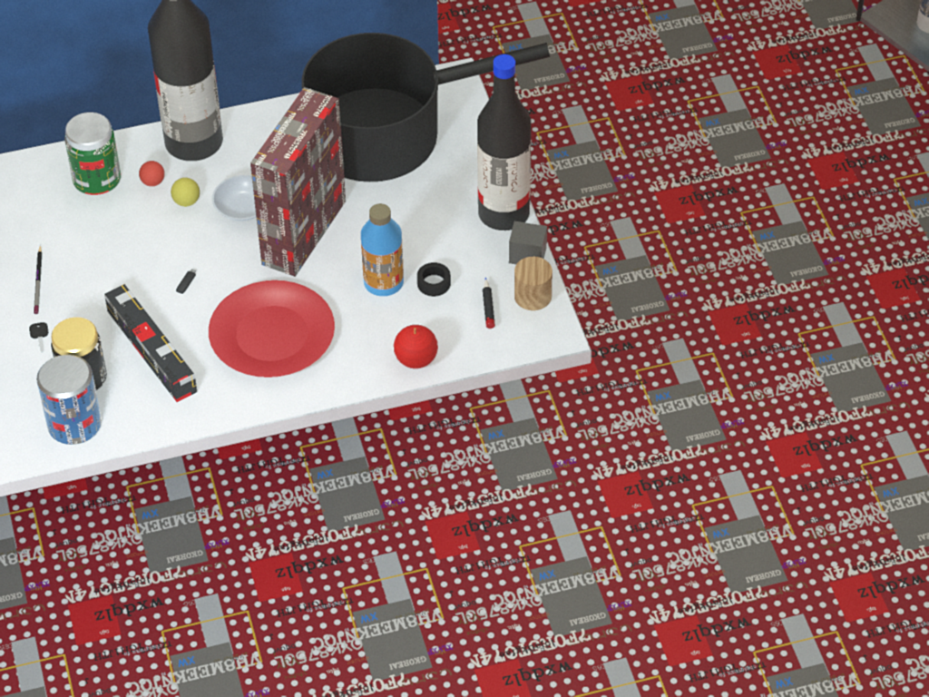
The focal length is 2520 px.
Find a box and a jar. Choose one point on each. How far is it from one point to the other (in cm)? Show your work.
Box: pixel (298, 181), depth ≈ 348.4 cm
Jar: pixel (92, 153), depth ≈ 362.7 cm
Difference in the image plane ≈ 31.1 cm
Depth difference = 362.7 - 348.4 = 14.3 cm
Total distance = sqrt(difference in the image plane^2 + depth difference^2) = sqrt(31.1^2 + 14.3^2) = 34.2 cm
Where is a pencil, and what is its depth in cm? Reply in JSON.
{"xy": [37, 281], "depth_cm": 358.4}
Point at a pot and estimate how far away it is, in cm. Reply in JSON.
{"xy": [389, 99], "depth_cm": 381.3}
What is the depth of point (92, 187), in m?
3.68
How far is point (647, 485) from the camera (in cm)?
434.4
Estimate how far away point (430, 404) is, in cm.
446.3
